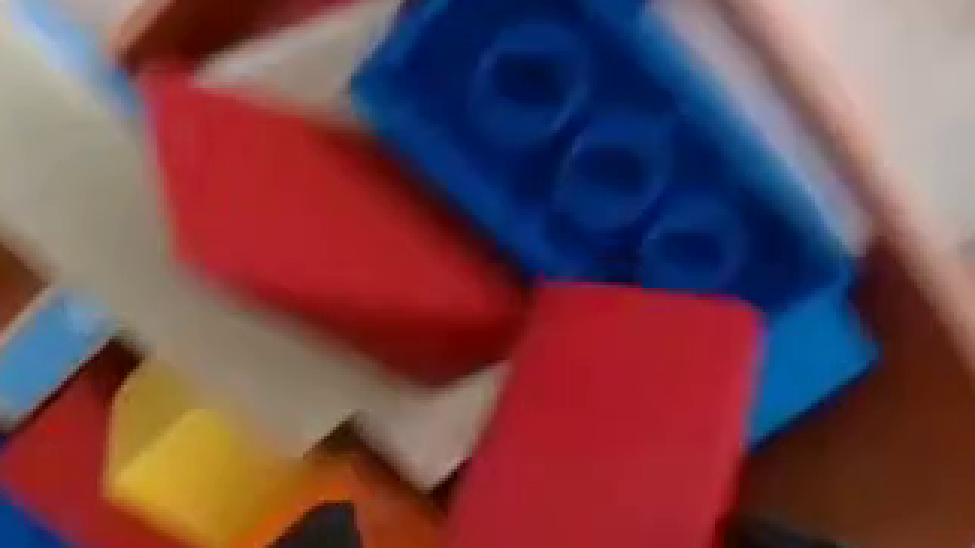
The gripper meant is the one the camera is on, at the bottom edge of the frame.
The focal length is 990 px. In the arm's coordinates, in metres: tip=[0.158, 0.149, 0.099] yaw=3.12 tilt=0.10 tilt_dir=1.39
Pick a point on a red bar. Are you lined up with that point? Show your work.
Red bar: at (576, 540)
Spot straight below the gripper: (558, 544)
Gap right in the picture ~ 0.002 m
Gap up in the picture ~ 0.002 m
Picture right, in the arm's axes = (cos(yaw), sin(yaw)) = (cos(3.12), sin(3.12)) = (-1.000, 0.022)
Picture up, in the arm's axes = (-sin(yaw), cos(yaw)) = (-0.022, -1.000)
Move = gap right * picture right + gap up * picture up = 0.002 * (-1.000, 0.022) + 0.002 * (-0.022, -1.000) = (-0.002, -0.002) m
Target = tip + move = (0.158, 0.149) + (-0.002, -0.002) = (0.156, 0.147) m
Distance to move = sqrt((-0.002)**2 + (-0.002)**2) = 0.003 m
Lined up (within 0.02 m)? 0.003 < 0.02, so yes
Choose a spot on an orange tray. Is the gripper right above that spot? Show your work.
Orange tray: at (903, 358)
Spot straight below the gripper: (558, 544)
Gap right in the picture ~ 0.057 m
Gap up in the picture ~ 0.000 m
Picture right, in the arm's axes = (cos(yaw), sin(yaw)) = (cos(3.12), sin(3.12)) = (-1.000, 0.022)
Picture up, in the arm's axes = (-sin(yaw), cos(yaw)) = (-0.022, -1.000)
Move = gap right * picture right + gap up * picture up = 0.057 * (-1.000, 0.022) + 0.000 * (-0.022, -1.000) = (-0.057, 0.001) m
Target = tip + move = (0.158, 0.149) + (-0.057, 0.001) = (0.101, 0.150) m
Distance to move = sqrt((-0.057)**2 + 0.001**2) = 0.057 m
Lined up (within 0.02 m)? 0.057 >= 0.02, so no
